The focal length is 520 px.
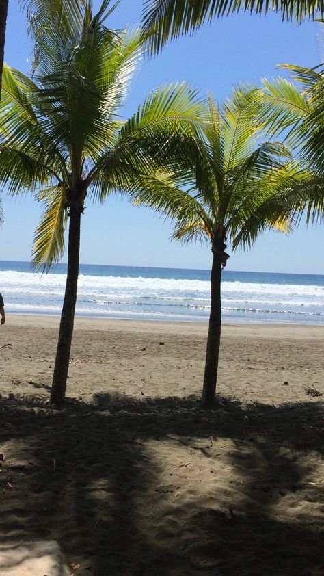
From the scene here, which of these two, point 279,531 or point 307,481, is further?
point 307,481

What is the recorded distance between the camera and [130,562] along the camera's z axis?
3.04 metres

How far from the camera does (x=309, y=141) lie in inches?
223

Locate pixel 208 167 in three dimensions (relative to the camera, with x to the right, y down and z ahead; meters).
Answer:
(0.64, -1.64, 7.09)

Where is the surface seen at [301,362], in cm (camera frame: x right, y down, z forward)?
(318, 170, 1190)

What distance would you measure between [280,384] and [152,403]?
2.76 meters

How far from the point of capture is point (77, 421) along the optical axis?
6.07 metres

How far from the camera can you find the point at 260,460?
484cm

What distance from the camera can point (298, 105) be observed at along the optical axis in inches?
269

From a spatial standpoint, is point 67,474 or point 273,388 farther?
point 273,388

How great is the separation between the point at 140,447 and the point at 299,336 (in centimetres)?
1310

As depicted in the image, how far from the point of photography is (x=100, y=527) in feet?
11.3

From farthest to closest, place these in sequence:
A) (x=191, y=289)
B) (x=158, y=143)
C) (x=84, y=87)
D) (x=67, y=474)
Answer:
(x=191, y=289) > (x=158, y=143) > (x=84, y=87) > (x=67, y=474)

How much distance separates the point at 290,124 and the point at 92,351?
7303 millimetres

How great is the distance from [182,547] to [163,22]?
451 cm

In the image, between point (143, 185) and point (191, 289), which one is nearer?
point (143, 185)

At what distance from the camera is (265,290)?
4809cm

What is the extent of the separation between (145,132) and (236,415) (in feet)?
12.5

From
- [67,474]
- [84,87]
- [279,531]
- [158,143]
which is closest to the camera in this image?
[279,531]

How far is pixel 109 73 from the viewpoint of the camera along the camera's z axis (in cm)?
662

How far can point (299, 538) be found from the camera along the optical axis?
333cm

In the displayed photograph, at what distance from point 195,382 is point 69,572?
20.9 ft

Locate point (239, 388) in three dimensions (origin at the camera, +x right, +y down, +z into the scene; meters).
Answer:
(1.29, 1.66, 8.63)
